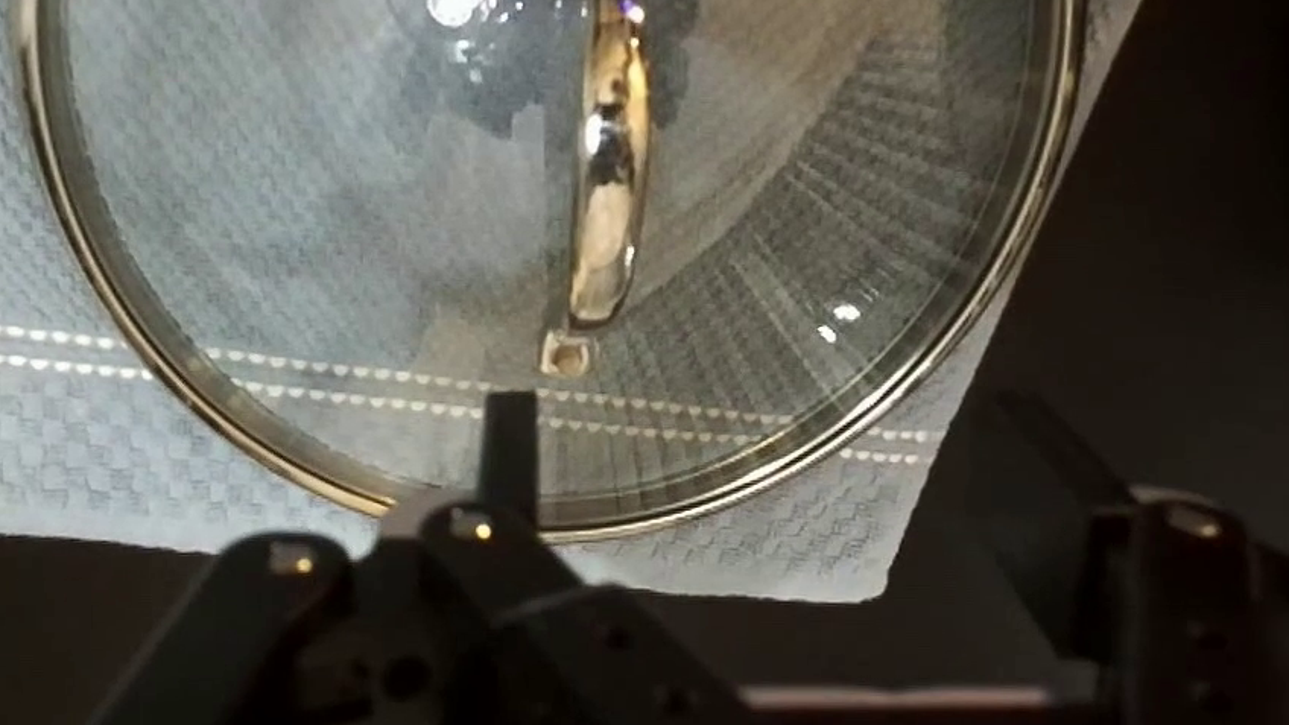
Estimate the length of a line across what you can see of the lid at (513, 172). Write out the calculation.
Real size ~ 23.0 cm
Edge pixels: (44, 172), (1060, 172)
Size in the image = 1060 - 44 = 1016 px
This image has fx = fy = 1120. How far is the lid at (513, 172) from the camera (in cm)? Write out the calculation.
Depth = focal length * real size / size in the image = 1120 * 23.0 / 1016 = 25.4 cm
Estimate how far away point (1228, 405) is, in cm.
34.0
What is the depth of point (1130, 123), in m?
0.295
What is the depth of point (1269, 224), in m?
0.313
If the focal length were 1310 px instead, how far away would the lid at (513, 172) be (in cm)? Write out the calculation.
Depth = focal length * real size / size in the image = 1310 * 23.0 / 1016 = 29.7 cm
